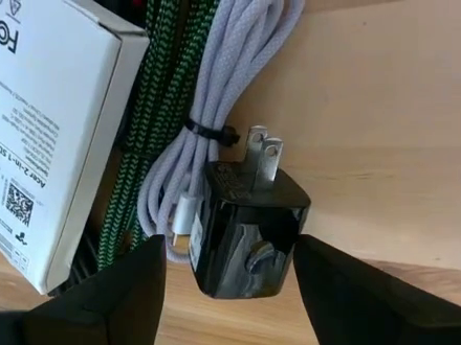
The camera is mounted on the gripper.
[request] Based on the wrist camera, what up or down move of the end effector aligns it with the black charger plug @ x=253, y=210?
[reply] Estimate: 1.6 cm up.
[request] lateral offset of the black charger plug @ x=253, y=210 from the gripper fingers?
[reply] Maybe 0.5 cm to the right.
